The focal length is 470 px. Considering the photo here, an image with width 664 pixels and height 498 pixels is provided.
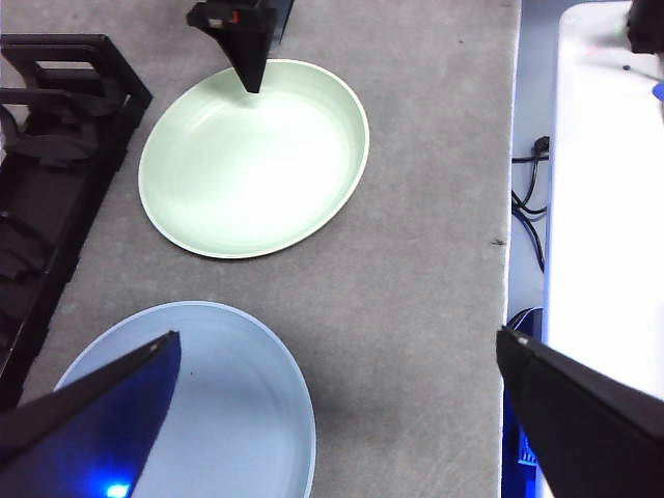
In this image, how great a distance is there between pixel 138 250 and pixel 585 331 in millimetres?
355

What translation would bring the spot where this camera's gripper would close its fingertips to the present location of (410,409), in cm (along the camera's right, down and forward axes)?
(4.7, 8.0, 18.3)

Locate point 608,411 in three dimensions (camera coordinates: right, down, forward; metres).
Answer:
(0.050, 0.030, 0.088)

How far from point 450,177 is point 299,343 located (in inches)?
7.03

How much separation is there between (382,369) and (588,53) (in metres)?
0.328

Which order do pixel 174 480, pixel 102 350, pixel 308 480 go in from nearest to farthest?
pixel 308 480
pixel 174 480
pixel 102 350

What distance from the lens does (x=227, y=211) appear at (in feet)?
1.328

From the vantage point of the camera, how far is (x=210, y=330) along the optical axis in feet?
1.157

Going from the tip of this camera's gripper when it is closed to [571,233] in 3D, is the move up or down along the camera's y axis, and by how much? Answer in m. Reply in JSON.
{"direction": "up", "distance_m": 0.039}

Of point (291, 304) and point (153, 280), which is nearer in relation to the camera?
point (291, 304)

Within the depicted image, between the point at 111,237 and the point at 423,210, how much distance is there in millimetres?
273

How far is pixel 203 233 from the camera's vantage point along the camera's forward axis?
39.7 centimetres

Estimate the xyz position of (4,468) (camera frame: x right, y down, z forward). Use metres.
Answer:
(-0.050, 0.033, 0.070)

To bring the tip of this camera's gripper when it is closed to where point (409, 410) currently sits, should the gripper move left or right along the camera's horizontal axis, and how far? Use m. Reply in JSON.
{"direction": "right", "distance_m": 0.046}

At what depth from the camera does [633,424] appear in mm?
82

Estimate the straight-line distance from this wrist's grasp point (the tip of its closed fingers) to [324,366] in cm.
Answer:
21.3

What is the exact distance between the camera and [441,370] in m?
0.322

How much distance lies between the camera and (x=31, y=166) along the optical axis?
0.461m

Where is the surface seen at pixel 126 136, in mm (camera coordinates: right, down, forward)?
(-205, -109, 454)

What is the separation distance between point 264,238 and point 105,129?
191 millimetres

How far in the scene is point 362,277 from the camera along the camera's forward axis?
1.182 ft

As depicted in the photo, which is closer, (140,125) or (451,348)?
(451,348)

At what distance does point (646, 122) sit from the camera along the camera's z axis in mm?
375

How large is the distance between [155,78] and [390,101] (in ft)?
0.828

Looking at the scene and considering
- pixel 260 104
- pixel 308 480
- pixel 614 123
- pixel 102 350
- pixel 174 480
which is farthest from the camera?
pixel 260 104

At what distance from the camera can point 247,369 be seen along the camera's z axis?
343 millimetres

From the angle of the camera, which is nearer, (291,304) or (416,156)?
(291,304)
